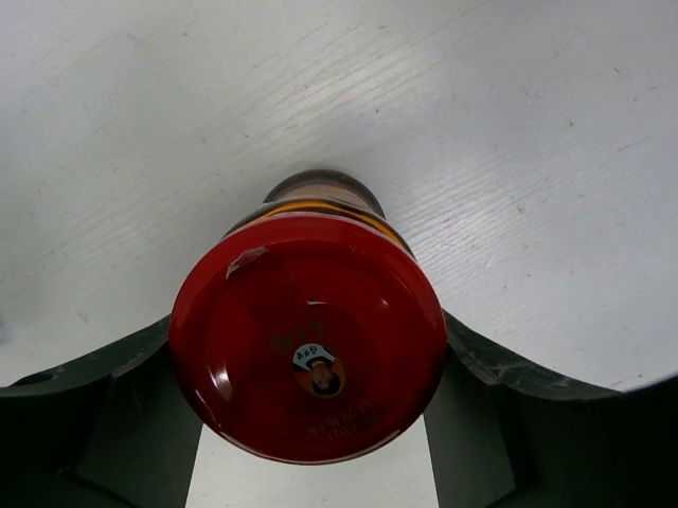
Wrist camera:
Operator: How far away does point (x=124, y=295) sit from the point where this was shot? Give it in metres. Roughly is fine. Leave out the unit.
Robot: 0.24
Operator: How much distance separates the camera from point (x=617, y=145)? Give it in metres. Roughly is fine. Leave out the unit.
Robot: 0.21
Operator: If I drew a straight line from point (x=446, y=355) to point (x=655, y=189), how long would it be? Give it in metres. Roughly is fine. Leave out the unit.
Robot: 0.19
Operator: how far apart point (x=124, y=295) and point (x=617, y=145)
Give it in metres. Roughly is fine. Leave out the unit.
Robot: 0.28
